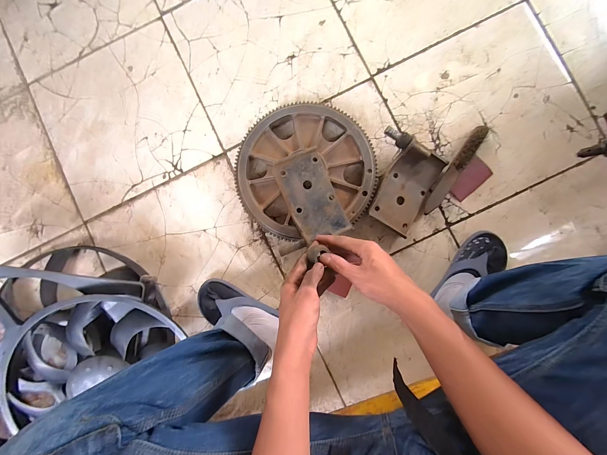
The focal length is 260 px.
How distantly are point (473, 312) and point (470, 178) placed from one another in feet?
1.061

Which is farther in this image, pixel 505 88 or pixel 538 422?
pixel 505 88

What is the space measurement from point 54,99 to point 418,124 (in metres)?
0.929

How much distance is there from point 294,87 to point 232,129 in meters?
0.185

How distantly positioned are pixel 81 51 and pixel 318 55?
2.041ft

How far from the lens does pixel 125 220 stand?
671mm

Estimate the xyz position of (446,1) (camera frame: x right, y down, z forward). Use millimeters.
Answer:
(336, -535, 617)

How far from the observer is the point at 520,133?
0.608m

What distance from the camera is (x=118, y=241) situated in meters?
0.666

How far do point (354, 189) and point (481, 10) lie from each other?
52.1cm

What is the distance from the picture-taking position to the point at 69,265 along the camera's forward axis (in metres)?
0.655

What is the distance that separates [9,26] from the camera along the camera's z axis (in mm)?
687

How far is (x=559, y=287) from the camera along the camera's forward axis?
0.996 ft

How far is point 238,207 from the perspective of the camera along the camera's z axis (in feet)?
2.129

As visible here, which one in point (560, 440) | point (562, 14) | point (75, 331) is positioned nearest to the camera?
point (560, 440)

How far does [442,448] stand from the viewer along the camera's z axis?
0.311 meters

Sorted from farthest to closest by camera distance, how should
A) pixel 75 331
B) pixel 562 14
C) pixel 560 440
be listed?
pixel 562 14 > pixel 75 331 > pixel 560 440

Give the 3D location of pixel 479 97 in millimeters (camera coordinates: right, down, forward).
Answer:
(412, -304, 612)

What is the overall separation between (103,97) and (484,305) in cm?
95.7

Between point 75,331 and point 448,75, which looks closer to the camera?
point 75,331

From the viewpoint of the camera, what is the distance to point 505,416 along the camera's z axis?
0.235 metres

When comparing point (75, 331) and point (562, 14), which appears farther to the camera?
point (562, 14)

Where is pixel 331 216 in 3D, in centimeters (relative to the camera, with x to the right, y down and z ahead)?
(6.2, -2.3, 57.2)
